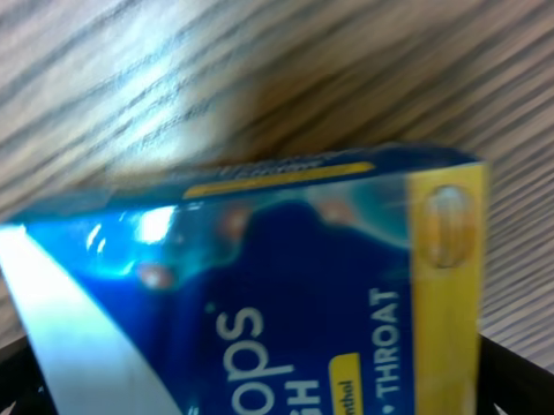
### What planar move lines the claw up with the blue box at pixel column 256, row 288, no forward motion? A rough figure will do.
0 cm to the right, 3 cm up

